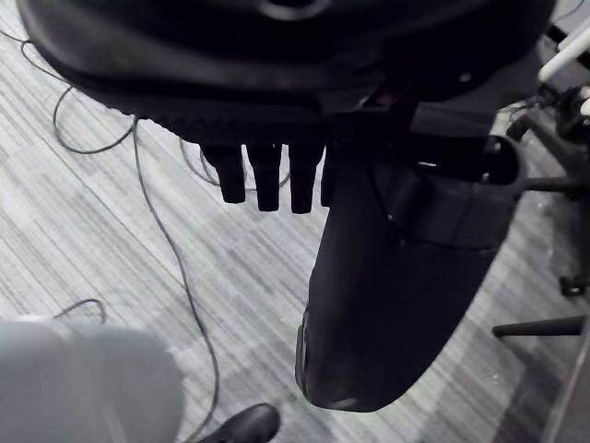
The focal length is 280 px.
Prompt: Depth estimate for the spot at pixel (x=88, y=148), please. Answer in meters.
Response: It's about 0.679 meters away.

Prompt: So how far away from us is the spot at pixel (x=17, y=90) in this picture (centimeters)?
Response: Depth: 69.6 centimeters.

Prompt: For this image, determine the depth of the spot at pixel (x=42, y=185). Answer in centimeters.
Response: It's 63.2 centimeters away.

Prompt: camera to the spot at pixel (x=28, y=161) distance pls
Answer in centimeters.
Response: I'd say 64.3 centimeters.

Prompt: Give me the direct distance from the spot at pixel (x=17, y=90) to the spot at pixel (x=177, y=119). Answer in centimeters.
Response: Around 101.3 centimeters.

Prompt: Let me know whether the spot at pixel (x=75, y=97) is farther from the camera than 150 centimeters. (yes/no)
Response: No

